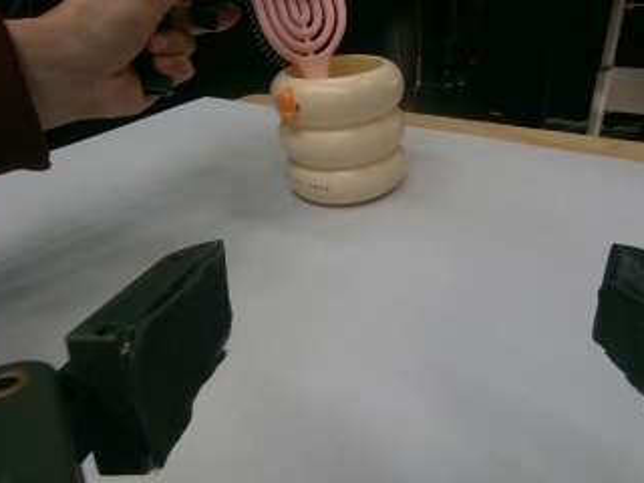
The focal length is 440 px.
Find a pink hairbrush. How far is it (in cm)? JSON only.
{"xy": [300, 25], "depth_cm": 30.3}
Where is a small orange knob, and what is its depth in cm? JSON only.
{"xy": [286, 101], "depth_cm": 30.5}
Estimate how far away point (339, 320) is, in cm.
24.3
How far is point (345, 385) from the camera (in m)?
0.207
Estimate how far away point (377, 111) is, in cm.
31.5
